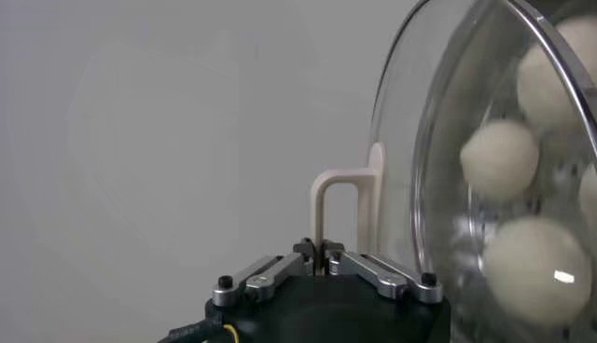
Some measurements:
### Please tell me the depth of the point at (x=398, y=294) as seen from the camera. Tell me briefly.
The camera is separated from the point at (x=398, y=294) by 6.0 in.

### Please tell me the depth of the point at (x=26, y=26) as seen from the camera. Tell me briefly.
The camera is separated from the point at (x=26, y=26) by 19.7 in.

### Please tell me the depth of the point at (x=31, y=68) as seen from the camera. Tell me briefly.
The camera is separated from the point at (x=31, y=68) by 19.9 in.

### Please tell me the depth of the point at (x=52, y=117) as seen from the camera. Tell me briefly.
The camera is separated from the point at (x=52, y=117) by 20.2 in.

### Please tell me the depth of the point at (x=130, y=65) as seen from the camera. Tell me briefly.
The camera is separated from the point at (x=130, y=65) by 20.0 in.

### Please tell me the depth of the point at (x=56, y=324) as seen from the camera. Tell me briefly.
The camera is separated from the point at (x=56, y=324) by 21.5 in.

